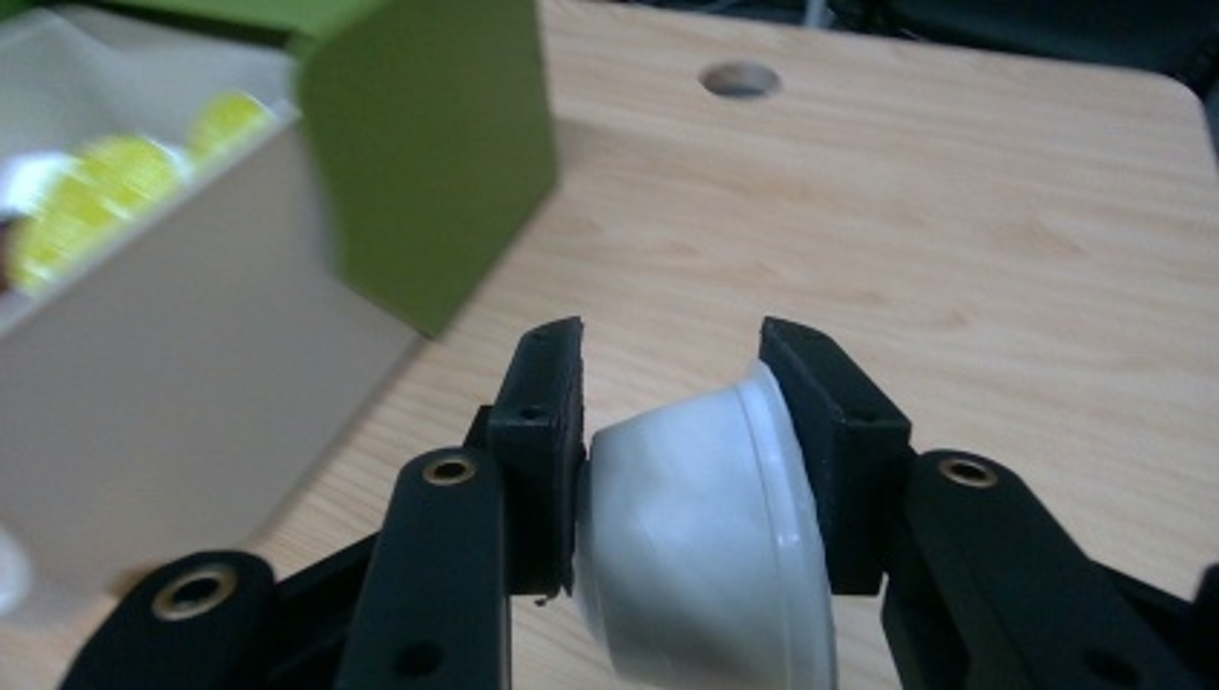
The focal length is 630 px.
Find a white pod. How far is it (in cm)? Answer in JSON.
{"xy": [700, 553], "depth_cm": 7.7}
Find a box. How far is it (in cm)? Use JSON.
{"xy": [199, 355], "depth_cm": 16.5}
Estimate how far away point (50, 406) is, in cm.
13.5
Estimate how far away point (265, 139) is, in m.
0.16
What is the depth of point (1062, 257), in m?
0.28
